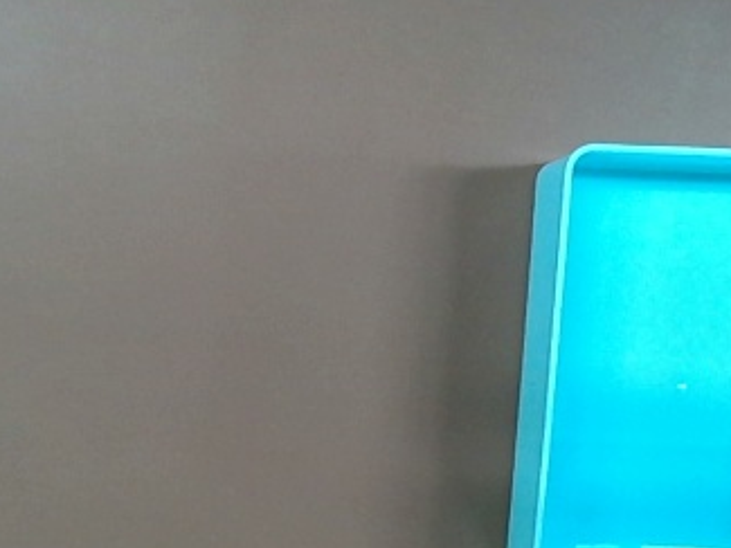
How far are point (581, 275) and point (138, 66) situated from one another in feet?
1.059

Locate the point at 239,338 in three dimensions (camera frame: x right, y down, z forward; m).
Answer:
(-0.086, 0.044, 0.586)

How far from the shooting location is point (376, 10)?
1.860ft

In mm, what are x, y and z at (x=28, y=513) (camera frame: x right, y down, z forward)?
(-237, 168, 591)

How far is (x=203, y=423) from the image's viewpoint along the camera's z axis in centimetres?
59.1

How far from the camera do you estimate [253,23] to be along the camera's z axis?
56.3cm

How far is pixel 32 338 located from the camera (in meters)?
0.577

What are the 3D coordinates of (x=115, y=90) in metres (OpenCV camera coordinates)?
(-0.162, -0.118, 0.563)

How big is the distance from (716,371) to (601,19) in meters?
0.250

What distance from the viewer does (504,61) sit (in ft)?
1.888

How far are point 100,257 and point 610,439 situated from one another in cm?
37.1

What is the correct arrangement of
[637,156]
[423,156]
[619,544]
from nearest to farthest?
1. [637,156]
2. [423,156]
3. [619,544]

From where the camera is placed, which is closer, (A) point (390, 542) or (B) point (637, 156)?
(B) point (637, 156)

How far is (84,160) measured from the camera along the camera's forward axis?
0.566 metres

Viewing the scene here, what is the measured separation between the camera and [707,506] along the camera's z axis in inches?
24.31

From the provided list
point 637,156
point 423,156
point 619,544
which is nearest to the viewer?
point 637,156

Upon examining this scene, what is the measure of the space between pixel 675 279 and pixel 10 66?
46.2 cm

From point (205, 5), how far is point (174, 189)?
0.391 feet

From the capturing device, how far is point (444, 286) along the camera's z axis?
59.0 centimetres

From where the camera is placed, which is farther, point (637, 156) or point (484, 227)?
point (484, 227)

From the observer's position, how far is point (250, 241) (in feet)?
1.898

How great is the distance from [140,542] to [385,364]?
0.703 feet
